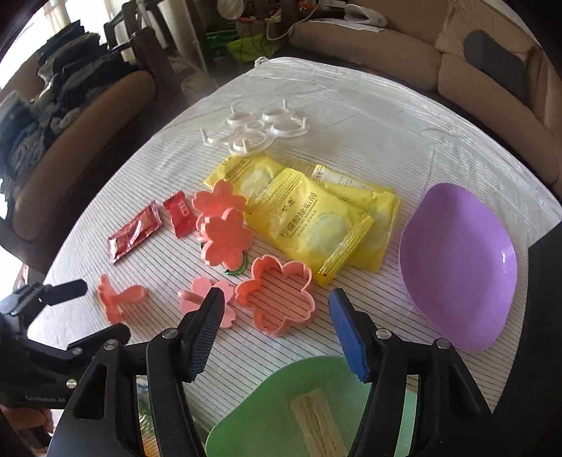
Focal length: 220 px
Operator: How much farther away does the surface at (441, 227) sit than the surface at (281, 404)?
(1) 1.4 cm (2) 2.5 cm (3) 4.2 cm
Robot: 3
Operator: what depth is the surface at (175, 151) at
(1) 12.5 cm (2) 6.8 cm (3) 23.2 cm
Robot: 3
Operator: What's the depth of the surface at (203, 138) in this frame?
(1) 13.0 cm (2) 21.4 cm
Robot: 2
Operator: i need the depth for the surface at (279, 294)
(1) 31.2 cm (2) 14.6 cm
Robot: 2
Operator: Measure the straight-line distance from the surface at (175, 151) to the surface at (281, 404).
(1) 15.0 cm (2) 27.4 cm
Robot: 2
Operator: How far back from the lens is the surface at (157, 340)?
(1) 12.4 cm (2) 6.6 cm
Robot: 2
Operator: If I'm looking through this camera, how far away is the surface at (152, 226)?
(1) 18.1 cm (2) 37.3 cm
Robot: 1
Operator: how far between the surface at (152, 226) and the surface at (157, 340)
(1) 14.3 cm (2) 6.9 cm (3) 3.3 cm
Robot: 1
